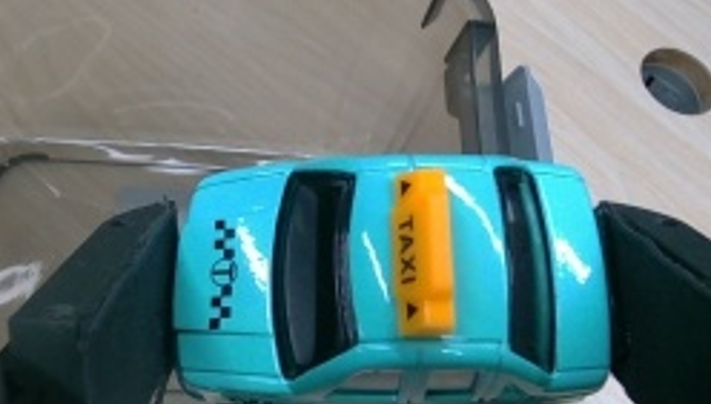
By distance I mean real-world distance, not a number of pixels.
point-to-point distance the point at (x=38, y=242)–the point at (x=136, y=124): 7 centimetres.
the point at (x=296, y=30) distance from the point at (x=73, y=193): 14 centimetres.
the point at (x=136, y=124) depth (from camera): 31 centimetres.
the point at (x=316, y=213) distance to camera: 9 centimetres.
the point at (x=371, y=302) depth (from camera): 8 centimetres.
